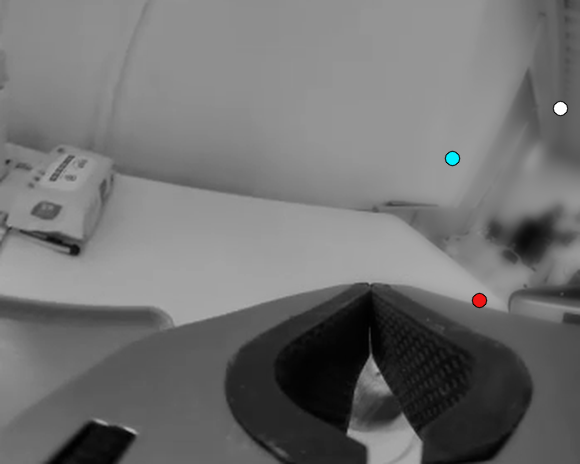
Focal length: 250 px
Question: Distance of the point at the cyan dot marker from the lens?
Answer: 1.23 m

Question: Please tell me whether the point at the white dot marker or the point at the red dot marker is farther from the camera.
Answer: The point at the white dot marker

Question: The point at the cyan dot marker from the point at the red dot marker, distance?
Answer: 1.06 m

